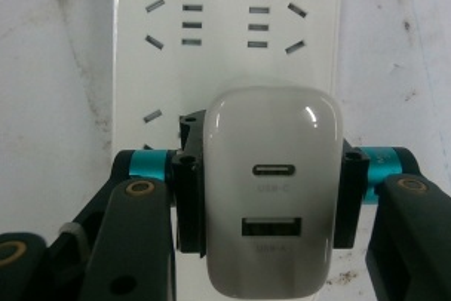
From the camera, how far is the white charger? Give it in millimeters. 79
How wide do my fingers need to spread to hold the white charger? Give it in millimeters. 33
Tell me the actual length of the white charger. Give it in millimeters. 56
